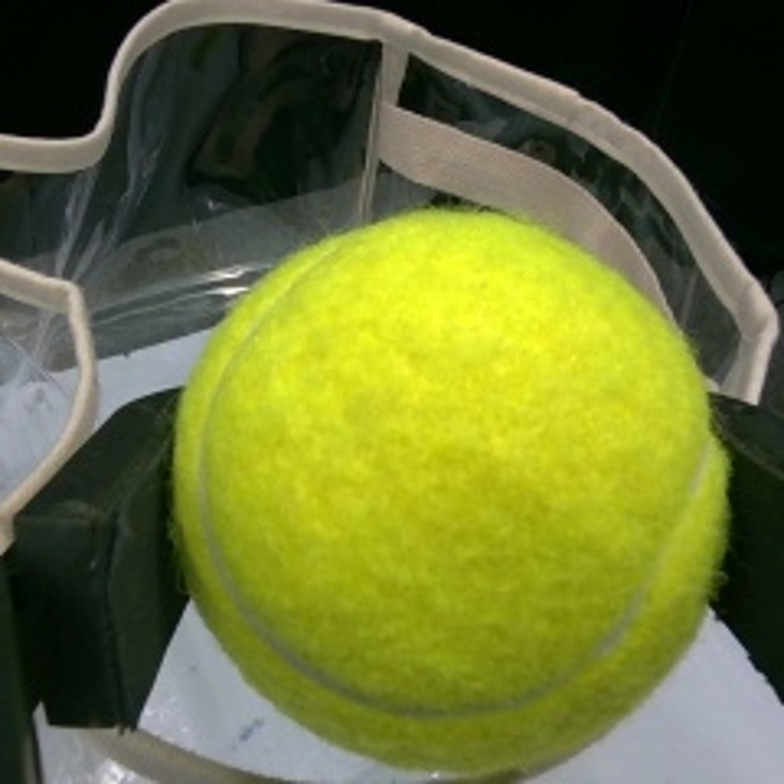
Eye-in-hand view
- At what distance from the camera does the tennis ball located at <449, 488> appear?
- approximately 65 mm
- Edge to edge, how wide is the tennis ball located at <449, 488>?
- approximately 62 mm
